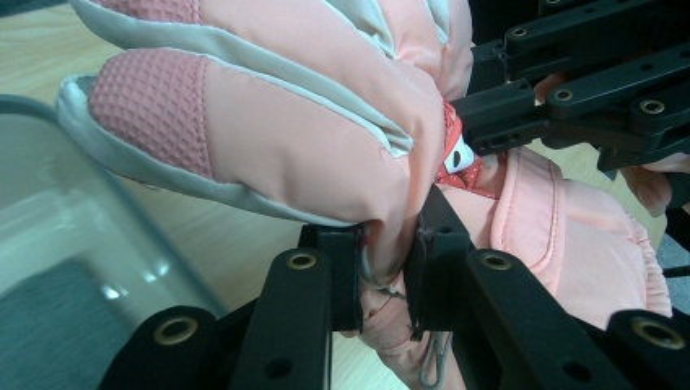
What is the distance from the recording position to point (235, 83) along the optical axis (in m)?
0.07

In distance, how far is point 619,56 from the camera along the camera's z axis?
137mm

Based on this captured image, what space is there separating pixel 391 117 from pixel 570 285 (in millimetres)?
68

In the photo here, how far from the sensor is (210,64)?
0.07m

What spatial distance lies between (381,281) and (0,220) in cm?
27.9

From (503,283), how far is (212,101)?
0.07 meters

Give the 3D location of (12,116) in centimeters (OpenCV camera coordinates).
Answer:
(-18.6, -4.4, 19.6)

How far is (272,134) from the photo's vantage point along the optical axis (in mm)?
71

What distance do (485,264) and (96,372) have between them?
22.5 centimetres

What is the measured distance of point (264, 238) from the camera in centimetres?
28.5

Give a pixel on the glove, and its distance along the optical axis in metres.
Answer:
(285, 138), 0.072 metres

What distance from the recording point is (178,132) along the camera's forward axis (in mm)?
67

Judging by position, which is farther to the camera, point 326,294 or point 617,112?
point 617,112

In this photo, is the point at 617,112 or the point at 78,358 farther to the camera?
the point at 78,358

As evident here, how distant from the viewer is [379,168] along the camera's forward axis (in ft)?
0.26

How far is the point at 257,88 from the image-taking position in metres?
0.07

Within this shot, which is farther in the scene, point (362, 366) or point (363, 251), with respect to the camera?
point (362, 366)

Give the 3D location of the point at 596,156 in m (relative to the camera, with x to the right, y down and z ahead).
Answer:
(0.329, -0.051, 0.460)
